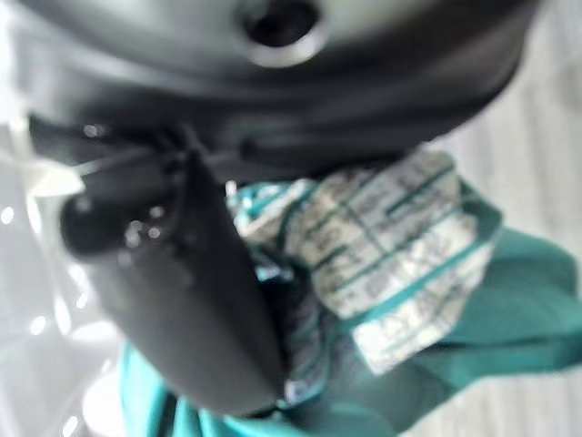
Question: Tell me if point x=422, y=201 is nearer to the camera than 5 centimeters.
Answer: no

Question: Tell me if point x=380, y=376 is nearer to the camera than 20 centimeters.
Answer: yes

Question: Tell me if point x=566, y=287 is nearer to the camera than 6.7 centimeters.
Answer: no

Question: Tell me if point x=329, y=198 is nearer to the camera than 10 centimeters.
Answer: yes

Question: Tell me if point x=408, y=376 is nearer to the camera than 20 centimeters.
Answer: yes

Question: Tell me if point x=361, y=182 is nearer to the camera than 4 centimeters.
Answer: no

